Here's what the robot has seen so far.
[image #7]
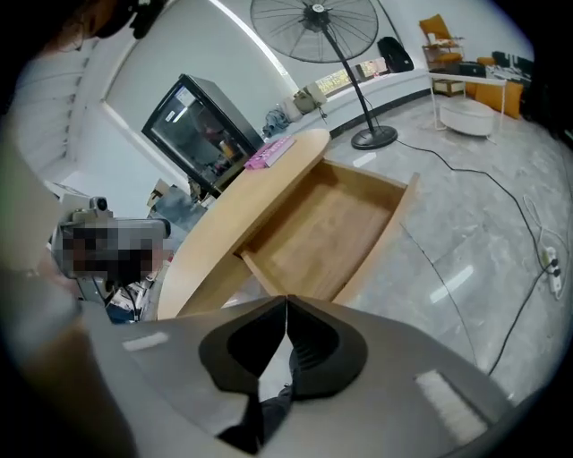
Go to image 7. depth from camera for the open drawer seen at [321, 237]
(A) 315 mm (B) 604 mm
(A) 315 mm

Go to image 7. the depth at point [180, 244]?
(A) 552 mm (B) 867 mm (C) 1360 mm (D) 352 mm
(C) 1360 mm

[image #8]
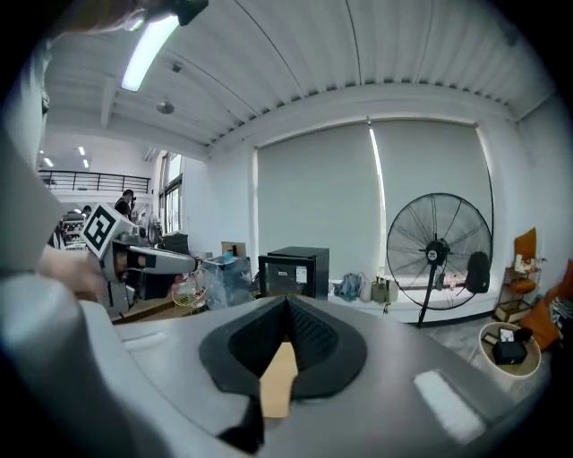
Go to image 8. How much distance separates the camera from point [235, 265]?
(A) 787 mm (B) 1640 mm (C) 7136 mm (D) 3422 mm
(B) 1640 mm

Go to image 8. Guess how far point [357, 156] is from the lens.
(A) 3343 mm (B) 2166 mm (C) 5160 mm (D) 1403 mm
(D) 1403 mm

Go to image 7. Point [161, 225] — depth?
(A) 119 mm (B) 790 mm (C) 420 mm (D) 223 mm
(A) 119 mm

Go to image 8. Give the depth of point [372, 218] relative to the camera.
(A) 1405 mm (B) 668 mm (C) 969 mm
(A) 1405 mm

